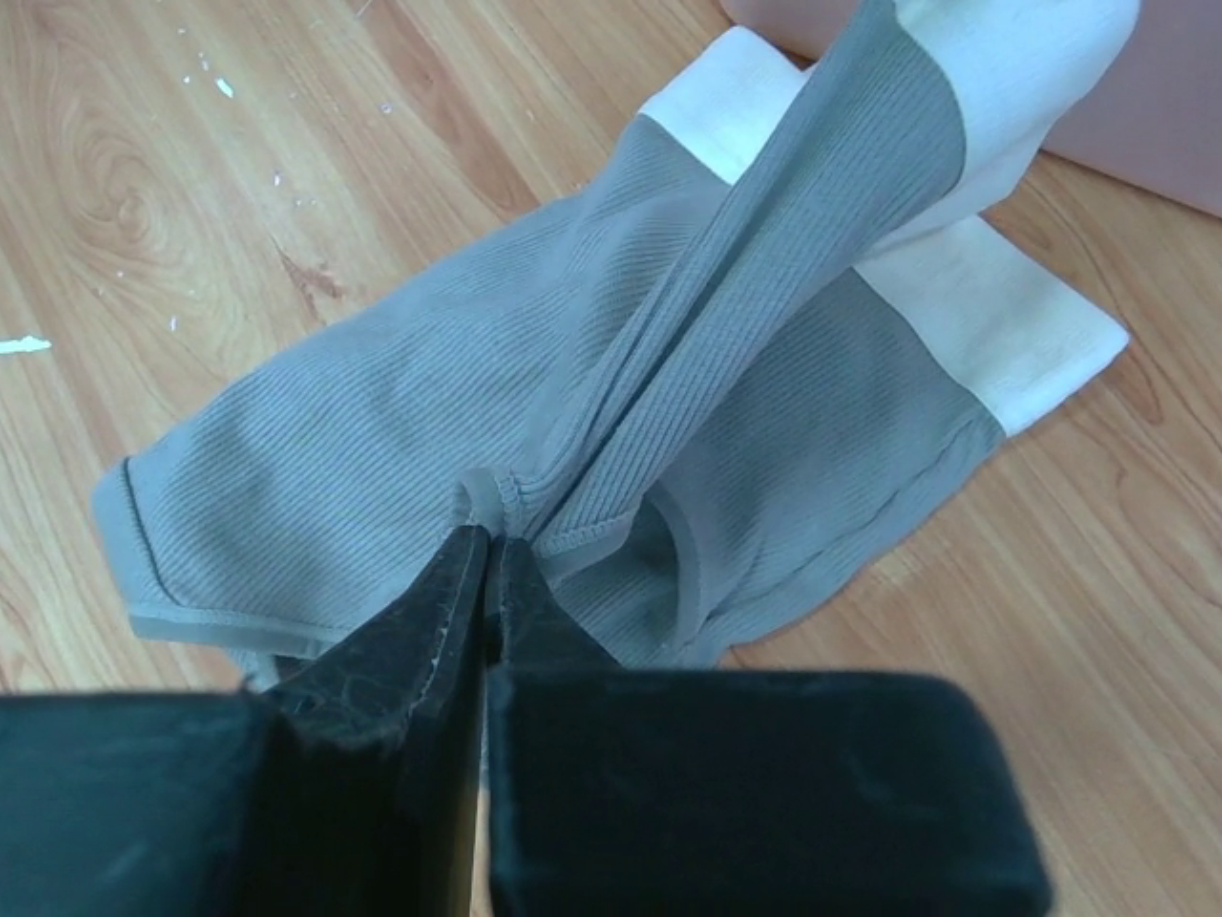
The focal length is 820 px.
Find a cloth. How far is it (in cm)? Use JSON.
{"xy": [701, 377], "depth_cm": 15.4}
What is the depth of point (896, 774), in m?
0.03
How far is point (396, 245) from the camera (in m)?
0.24
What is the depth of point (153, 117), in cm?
26.0
